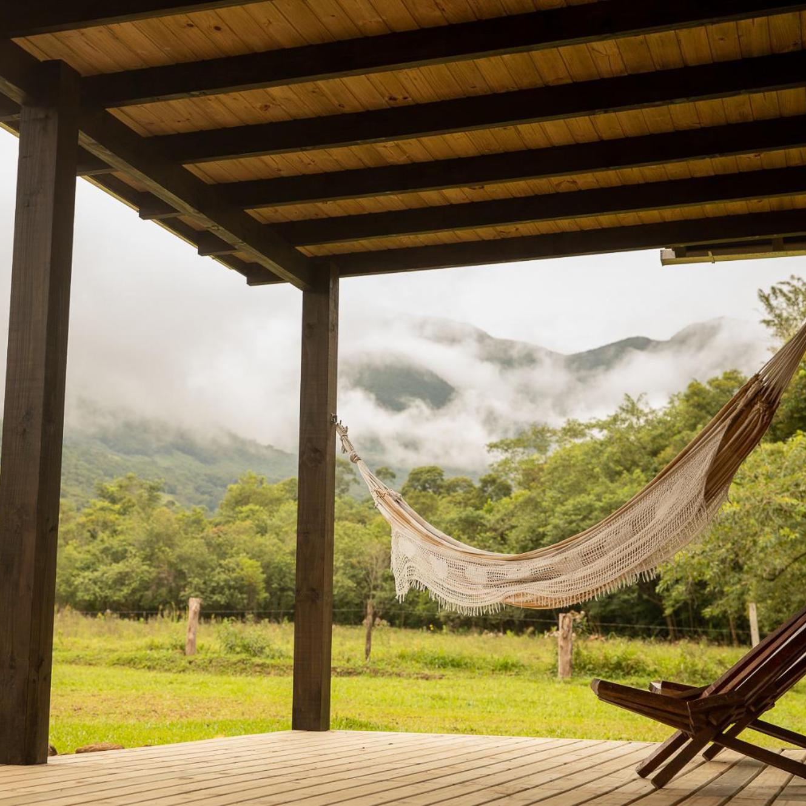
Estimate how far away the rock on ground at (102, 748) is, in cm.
450.8
